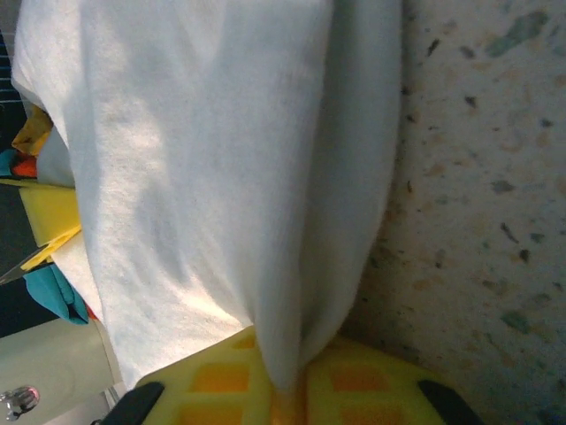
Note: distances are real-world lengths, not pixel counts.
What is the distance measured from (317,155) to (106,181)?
0.10 meters

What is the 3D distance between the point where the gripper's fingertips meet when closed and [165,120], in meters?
0.07

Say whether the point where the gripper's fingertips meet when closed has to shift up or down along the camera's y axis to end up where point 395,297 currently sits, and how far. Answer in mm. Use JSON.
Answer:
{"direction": "up", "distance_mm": 17}

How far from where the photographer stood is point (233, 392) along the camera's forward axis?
0.199ft

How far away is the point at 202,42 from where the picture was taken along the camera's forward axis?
3.39 inches

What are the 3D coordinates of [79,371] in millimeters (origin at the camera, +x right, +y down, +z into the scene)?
(-323, 244, 539)

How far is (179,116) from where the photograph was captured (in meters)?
0.10

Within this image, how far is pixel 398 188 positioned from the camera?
0.07m

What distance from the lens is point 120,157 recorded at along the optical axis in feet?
0.41

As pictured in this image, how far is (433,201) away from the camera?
0.06 meters

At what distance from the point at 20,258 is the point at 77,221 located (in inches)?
1.44

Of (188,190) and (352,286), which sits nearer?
(352,286)

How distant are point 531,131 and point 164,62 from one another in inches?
3.67

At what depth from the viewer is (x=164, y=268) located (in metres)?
0.12

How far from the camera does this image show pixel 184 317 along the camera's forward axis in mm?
122

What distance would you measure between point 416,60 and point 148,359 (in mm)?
151

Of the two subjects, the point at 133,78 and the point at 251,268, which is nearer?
the point at 251,268

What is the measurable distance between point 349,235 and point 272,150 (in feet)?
0.08

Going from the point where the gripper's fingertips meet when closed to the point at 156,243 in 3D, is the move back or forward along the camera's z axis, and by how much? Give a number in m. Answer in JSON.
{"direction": "forward", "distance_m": 0.030}

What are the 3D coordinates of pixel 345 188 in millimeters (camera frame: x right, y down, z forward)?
(12, -6, 70)

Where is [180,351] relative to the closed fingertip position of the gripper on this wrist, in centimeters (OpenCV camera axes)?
(-4.1, 1.6, 3.7)

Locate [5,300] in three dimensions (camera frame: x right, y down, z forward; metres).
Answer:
(-0.493, 0.150, 0.607)

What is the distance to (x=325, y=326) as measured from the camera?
79 millimetres

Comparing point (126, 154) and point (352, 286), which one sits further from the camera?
point (126, 154)

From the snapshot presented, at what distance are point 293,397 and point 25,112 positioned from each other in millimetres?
739
